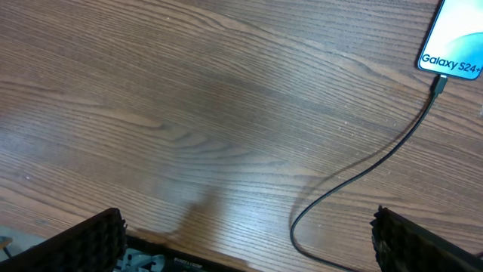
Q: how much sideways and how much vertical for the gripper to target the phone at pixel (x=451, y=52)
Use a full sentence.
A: The lateral and vertical move bringing the gripper in line with the phone at pixel (x=451, y=52) is 0.255 m right and 0.034 m up.
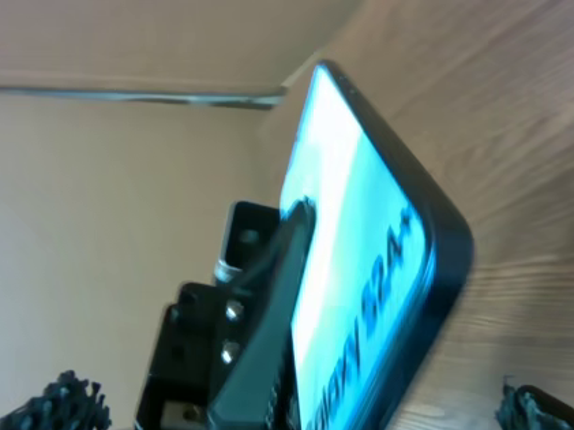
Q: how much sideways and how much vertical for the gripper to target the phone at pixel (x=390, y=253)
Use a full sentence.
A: The lateral and vertical move bringing the gripper in line with the phone at pixel (x=390, y=253) is 0.014 m right and 0.038 m up.
